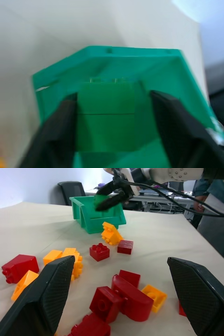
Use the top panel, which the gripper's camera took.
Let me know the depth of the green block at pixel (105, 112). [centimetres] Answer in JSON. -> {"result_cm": 8.6}
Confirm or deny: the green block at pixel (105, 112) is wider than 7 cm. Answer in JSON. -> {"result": false}
